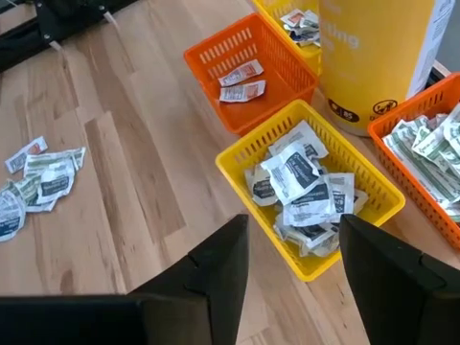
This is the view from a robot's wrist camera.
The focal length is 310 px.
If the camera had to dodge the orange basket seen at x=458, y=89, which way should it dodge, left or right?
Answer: left
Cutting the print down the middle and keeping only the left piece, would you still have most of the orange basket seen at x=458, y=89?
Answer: no
